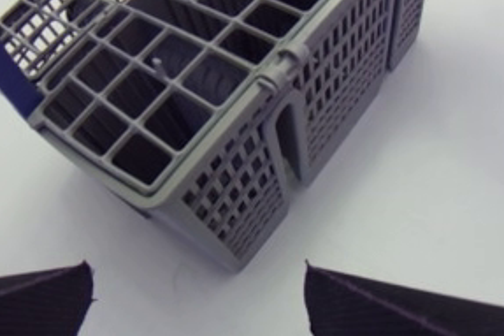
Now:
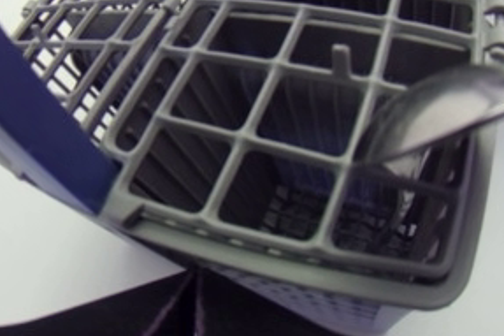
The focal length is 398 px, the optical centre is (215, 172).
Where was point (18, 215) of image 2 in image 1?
[3, 134]
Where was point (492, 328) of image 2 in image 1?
hidden
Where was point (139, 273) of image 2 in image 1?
[85, 196]
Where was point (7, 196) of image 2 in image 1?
out of view
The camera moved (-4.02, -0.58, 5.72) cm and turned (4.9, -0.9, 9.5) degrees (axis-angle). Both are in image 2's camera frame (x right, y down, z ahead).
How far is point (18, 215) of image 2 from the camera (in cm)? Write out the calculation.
Match in image 1: (3, 134)
Lens distortion: too large to triangulate
Estimated depth ≈ 25.4 cm
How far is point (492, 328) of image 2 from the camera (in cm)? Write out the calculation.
Match in image 1: hidden, so can't triangulate
Estimated depth ≈ 13.1 cm
